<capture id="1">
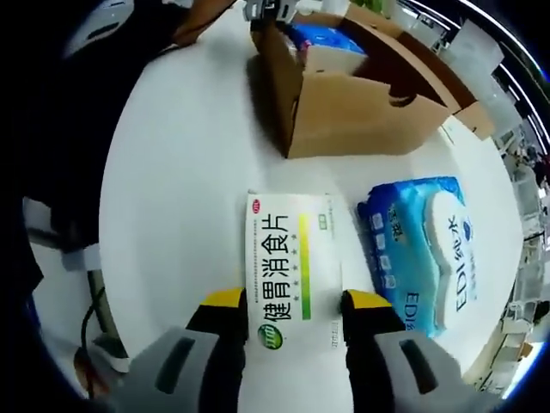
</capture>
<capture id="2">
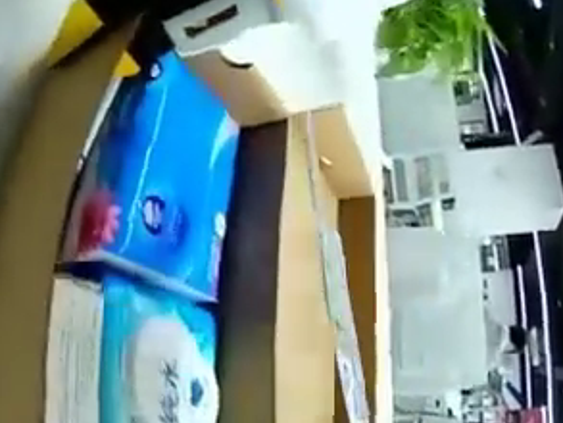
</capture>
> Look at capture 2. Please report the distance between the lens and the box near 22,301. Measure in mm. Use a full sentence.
Looking through the camera, the box near 22,301 is about 127 mm away.
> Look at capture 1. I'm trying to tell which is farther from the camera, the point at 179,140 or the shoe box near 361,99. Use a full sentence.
As for the point at 179,140 and the shoe box near 361,99, the farther away is the point at 179,140.
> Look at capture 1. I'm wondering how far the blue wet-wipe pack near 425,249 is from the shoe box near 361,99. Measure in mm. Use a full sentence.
The real-world distance between the shoe box near 361,99 and the blue wet-wipe pack near 425,249 is approximately 111 mm.
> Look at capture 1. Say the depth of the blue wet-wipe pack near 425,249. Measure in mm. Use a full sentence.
The depth of the blue wet-wipe pack near 425,249 is 95 mm.
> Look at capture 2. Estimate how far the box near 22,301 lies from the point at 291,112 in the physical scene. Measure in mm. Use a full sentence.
The direct distance between the point at 291,112 and the box near 22,301 works out to 228 mm.
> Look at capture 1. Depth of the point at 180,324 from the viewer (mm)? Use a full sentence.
From the lens, the point at 180,324 is about 110 mm away.
